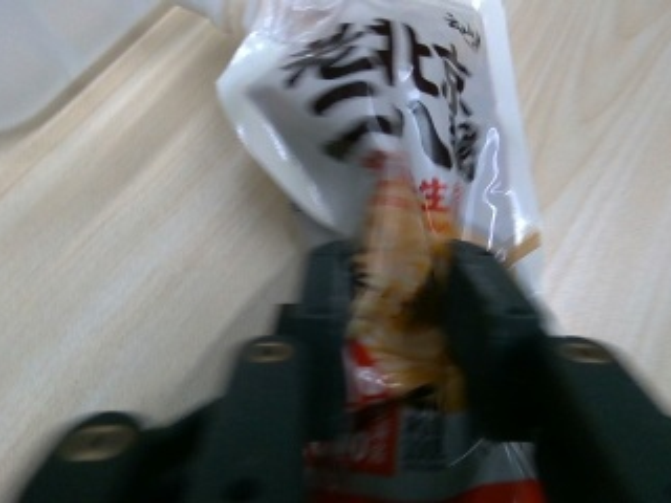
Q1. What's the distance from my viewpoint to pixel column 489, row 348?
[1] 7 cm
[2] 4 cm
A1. 1

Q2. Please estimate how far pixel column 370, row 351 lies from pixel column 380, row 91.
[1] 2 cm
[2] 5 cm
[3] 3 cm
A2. 2

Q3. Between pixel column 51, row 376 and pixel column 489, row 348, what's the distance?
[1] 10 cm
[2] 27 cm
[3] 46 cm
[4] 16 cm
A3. 1

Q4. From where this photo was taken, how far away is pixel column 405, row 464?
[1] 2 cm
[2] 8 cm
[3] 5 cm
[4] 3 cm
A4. 2

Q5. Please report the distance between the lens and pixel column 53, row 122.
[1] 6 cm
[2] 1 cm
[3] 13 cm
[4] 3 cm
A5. 3

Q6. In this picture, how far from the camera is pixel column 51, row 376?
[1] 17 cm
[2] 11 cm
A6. 2

